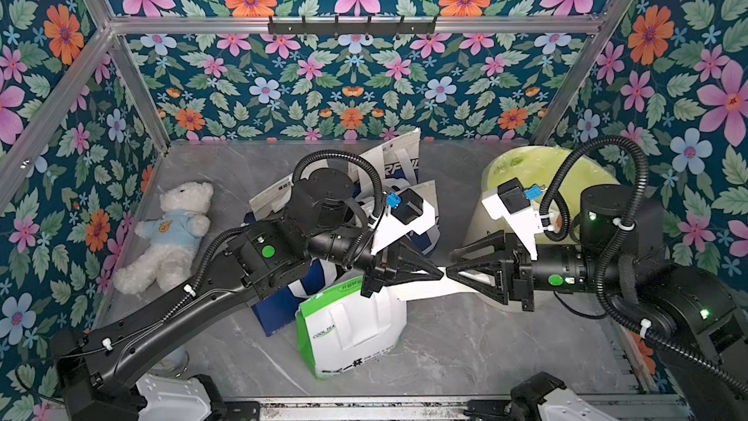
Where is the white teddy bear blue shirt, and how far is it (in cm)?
(164, 257), 91.5 cm
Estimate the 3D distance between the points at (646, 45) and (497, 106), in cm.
37.7
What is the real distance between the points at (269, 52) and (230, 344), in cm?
71.3
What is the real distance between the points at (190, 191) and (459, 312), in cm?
70.9
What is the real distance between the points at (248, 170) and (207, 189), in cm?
18.5
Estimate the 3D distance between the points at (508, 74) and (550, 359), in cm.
71.3
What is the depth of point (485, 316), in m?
0.89
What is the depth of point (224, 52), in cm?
102.7
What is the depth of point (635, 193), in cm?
37.2
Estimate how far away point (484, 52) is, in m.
1.02
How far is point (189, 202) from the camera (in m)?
0.97
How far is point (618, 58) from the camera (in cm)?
93.2
